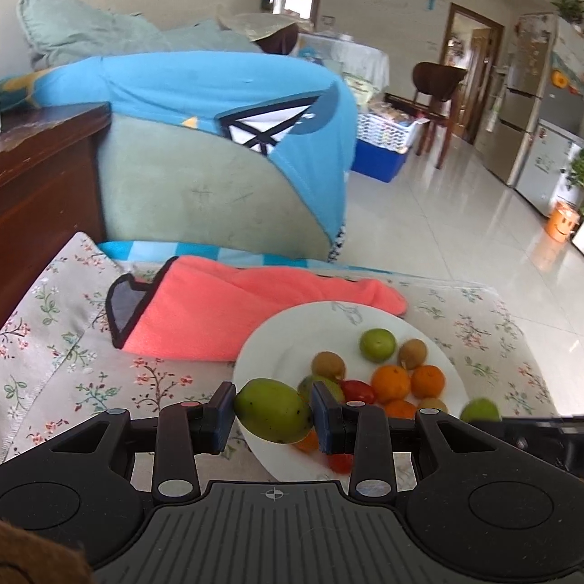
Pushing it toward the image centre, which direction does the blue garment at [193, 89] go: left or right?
right
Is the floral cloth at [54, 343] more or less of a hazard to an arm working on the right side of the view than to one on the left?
less
